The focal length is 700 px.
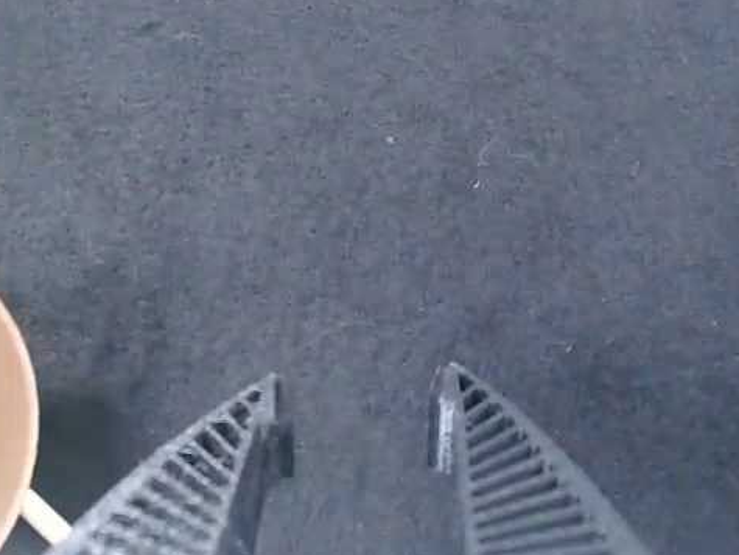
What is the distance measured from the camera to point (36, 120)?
0.212 metres

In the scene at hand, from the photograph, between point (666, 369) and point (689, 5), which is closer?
point (666, 369)

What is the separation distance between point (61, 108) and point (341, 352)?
0.116 meters

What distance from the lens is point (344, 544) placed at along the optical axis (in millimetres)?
166

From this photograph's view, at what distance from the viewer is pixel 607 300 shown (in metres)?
0.184

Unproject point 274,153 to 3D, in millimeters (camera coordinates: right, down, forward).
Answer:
(-27, -36, 204)

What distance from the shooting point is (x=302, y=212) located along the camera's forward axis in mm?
197

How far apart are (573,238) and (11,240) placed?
15.6 centimetres

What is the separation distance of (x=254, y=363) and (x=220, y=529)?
0.298 ft

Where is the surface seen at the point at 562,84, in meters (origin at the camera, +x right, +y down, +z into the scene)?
(0.055, -0.055, 0.207)

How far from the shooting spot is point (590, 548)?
9.1 cm

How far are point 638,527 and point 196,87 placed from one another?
0.169 metres

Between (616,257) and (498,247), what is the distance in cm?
3.0

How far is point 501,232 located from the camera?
191 millimetres

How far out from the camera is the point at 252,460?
0.110 m

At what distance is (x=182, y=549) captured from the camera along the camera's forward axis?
0.089 m

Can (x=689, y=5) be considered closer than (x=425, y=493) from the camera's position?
No

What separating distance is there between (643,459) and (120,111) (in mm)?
173

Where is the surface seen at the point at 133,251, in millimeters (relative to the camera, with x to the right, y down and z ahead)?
(-66, -7, 196)

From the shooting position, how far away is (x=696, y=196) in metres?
0.192
